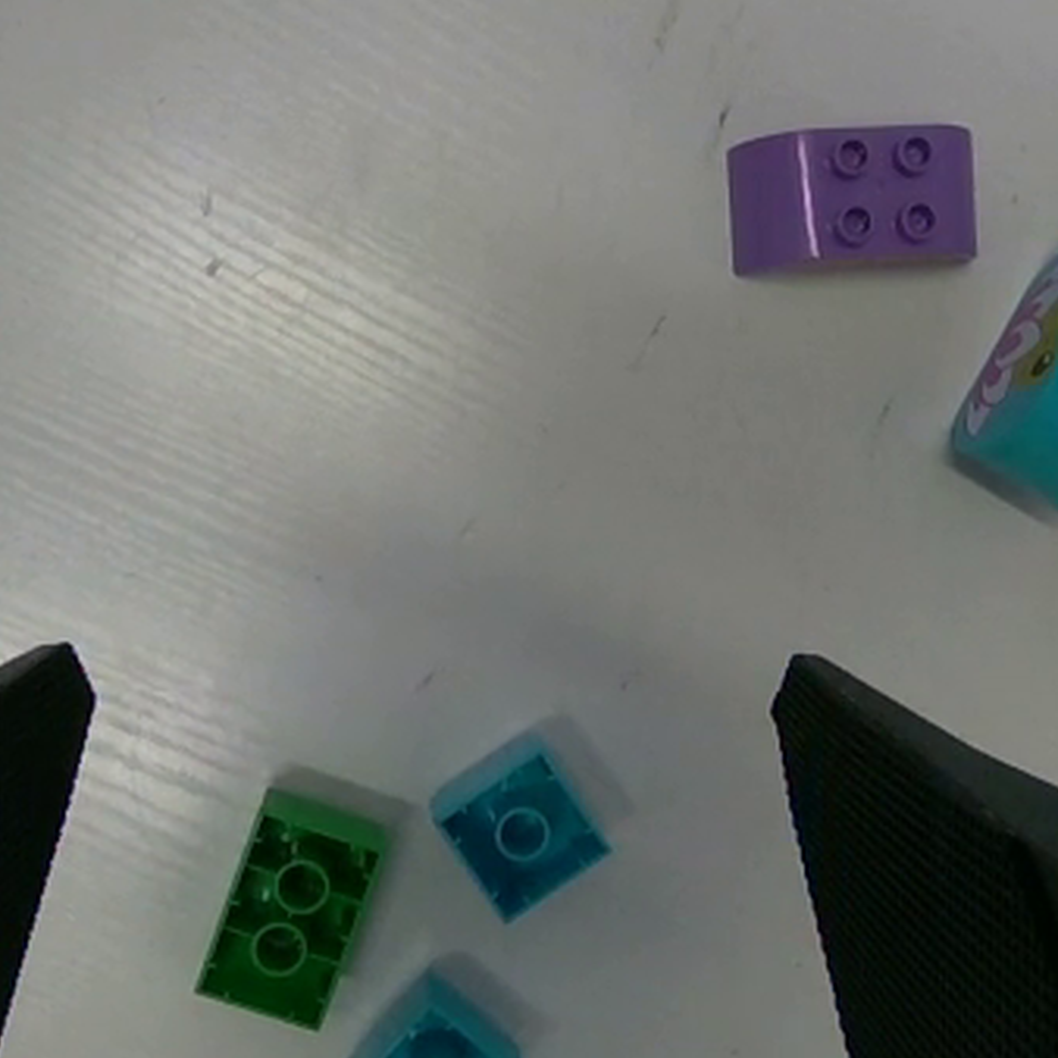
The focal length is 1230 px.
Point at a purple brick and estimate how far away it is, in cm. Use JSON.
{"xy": [852, 198], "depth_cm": 29.2}
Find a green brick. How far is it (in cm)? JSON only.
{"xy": [295, 906], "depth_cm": 28.8}
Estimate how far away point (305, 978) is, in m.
0.292
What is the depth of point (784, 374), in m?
0.311
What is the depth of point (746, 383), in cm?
31.0
